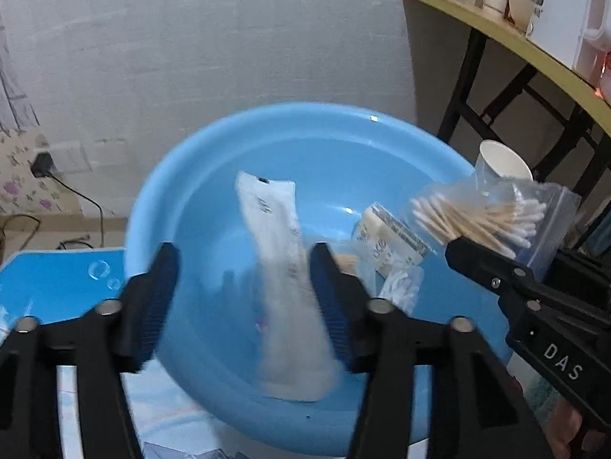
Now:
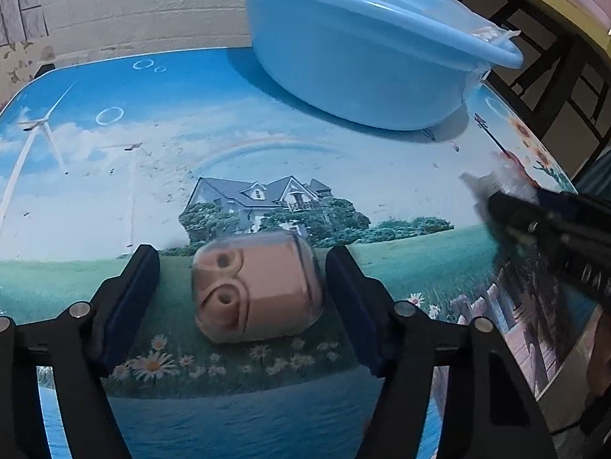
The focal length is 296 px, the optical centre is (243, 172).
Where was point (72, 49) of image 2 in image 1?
[64, 139]
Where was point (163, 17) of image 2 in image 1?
[151, 109]
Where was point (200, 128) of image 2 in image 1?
[146, 387]
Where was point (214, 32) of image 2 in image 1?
[207, 121]
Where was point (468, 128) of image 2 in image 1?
hidden
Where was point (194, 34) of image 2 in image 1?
[185, 125]
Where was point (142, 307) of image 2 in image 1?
on the gripper
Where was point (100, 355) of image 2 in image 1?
on the gripper
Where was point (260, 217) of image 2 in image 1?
out of view
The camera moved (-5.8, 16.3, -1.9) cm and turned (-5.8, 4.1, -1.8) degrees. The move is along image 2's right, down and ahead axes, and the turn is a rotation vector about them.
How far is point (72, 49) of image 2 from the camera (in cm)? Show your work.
In image 1: (64, 139)
Lens distortion: too large to triangulate
Depth ≈ 65.8 cm
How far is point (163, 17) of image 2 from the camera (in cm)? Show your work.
In image 1: (151, 109)
Lens distortion: too large to triangulate
Depth ≈ 64.3 cm
